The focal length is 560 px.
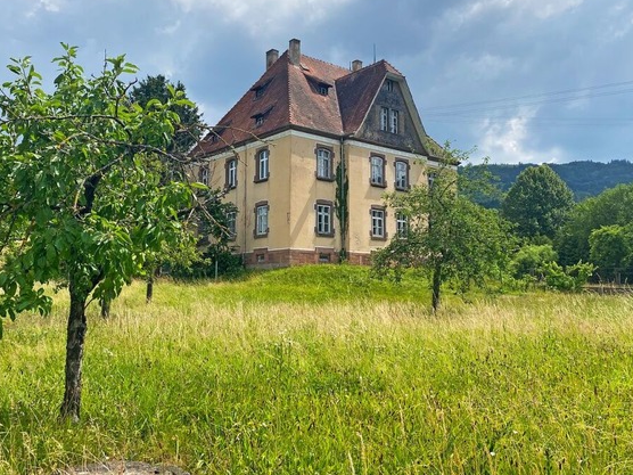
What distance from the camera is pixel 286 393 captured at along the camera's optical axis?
6.09m

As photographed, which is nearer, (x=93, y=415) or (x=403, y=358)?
(x=93, y=415)

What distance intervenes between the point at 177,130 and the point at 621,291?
97.5 feet

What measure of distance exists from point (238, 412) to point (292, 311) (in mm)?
7776

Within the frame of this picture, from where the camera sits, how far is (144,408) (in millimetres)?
5645

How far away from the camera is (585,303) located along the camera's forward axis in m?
16.0

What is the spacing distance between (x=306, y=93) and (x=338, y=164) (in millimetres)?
5044

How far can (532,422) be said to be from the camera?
16.0 ft

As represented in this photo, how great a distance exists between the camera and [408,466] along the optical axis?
390 cm

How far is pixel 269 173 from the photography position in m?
32.5

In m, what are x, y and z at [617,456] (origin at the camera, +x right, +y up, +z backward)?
(2.27, -1.64, -4.31)

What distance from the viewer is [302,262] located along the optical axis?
3078cm

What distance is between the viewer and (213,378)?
6.69 m

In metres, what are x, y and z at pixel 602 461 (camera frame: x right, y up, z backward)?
(2.12, -1.66, -4.25)

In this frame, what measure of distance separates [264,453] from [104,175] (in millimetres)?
3037

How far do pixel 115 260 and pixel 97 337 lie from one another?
20.1 feet

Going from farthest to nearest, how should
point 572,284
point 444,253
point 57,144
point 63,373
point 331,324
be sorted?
point 572,284
point 444,253
point 331,324
point 63,373
point 57,144

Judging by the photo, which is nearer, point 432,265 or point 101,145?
point 101,145

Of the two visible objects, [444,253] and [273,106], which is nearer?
[444,253]

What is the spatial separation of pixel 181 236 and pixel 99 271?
2.51 feet

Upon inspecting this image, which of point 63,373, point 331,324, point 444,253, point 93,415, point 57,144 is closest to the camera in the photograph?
point 57,144

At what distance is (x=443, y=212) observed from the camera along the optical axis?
16.6m

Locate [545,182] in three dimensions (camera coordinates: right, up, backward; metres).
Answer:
(27.57, 6.59, -67.94)
